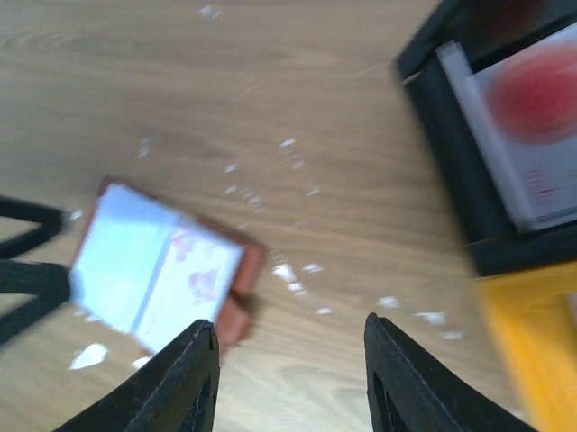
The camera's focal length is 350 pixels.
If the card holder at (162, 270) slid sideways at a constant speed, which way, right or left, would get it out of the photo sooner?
Left

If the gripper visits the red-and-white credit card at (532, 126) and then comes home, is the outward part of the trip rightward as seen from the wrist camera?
Yes

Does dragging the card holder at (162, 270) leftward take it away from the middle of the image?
Yes

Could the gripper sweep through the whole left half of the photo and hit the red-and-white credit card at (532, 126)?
No

